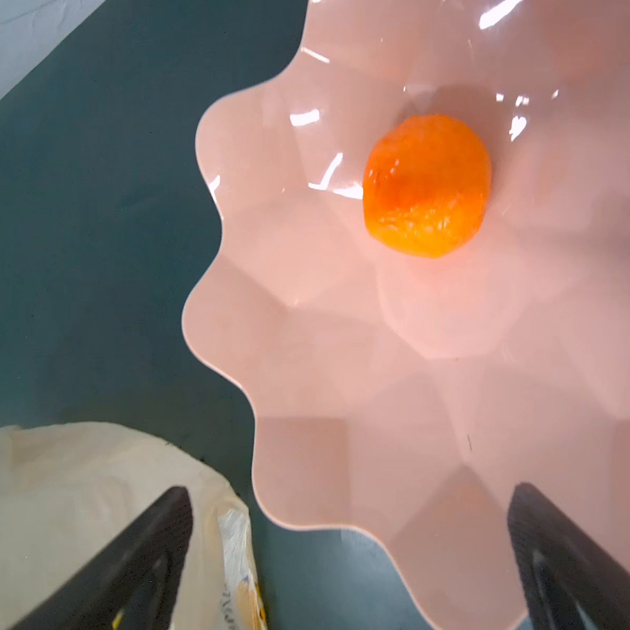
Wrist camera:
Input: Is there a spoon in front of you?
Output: No, there isn't.
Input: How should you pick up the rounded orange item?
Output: Close your fingers around its sides gently so you don't squash it.
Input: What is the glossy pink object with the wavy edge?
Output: It is a scalloped bowl.
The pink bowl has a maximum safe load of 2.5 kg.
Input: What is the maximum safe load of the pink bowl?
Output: 2.5 kg
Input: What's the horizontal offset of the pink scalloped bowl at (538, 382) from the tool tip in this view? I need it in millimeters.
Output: Right: 86 millimeters
